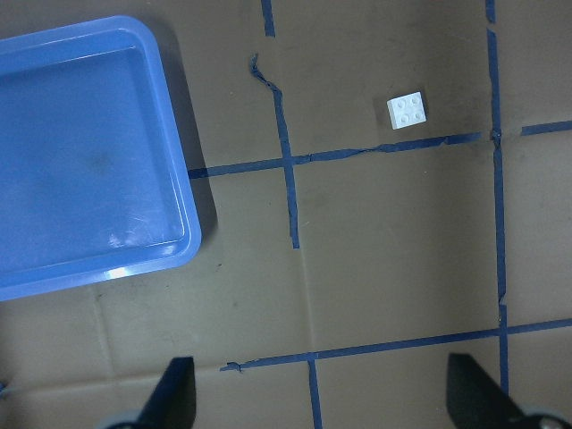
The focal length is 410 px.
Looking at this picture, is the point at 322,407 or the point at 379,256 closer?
the point at 379,256

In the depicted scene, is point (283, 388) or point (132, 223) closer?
point (132, 223)

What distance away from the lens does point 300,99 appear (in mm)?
453

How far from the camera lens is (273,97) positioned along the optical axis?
17.82 inches

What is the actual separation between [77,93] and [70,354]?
0.311 metres

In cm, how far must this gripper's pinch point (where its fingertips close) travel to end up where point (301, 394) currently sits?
39.5

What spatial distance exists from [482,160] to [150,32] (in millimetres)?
380

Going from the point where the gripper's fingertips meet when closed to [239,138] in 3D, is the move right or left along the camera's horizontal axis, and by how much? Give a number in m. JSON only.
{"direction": "left", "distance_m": 0.068}

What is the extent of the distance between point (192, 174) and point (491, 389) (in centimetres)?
39.7

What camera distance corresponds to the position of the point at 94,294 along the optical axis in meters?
0.490

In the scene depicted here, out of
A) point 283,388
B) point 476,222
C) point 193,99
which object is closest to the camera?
point 193,99

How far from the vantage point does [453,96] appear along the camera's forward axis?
0.455 metres

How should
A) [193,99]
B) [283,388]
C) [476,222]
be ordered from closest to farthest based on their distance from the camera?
[193,99] → [476,222] → [283,388]

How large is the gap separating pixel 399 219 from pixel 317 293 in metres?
0.130

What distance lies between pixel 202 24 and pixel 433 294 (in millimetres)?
403

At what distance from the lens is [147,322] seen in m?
0.497

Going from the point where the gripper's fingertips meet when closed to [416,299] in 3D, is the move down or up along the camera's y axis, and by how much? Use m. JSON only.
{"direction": "down", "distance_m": 0.046}

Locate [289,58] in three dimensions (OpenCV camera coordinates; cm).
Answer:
(-0.2, -16.5, 44.5)

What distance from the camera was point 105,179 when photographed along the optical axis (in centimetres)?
46.5

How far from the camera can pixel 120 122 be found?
0.454m

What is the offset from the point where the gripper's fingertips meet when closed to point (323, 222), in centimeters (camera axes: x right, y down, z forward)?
(2.7, -4.7, 31.8)

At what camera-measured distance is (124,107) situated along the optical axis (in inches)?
17.78

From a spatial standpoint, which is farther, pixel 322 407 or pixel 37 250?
pixel 322 407

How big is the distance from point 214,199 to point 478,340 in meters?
0.364

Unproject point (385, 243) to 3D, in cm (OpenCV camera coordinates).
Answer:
(11.0, 3.7, 48.4)

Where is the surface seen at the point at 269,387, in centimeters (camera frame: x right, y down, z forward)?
(-2.7, 21.9, 51.5)

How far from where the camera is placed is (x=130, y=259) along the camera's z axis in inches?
18.37
